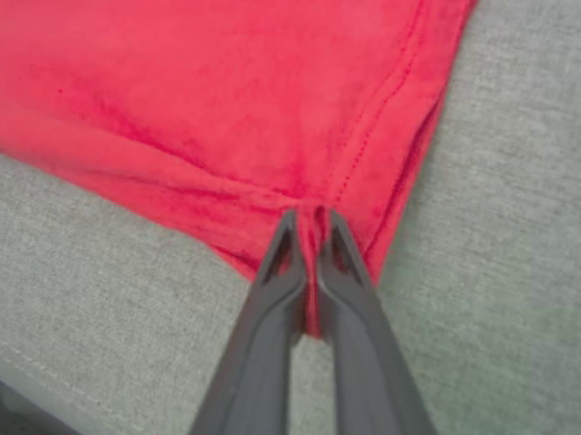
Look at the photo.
The real-world distance between the surface at x=43, y=124 and the surface at x=507, y=39 is approximately 174 millimeters.
Measured from the camera, the farther of the surface at x=316, y=101 and the surface at x=43, y=124 is the surface at x=43, y=124.
The depth at the surface at x=507, y=39 is 132 millimeters.
Weighing the surface at x=499, y=225 against the surface at x=99, y=221 for camera distance, the nearer is the surface at x=499, y=225.
The depth of the surface at x=153, y=275 is 144 millimeters.
Going straight from the surface at x=316, y=101 to the surface at x=132, y=303 covers 94 millimeters.
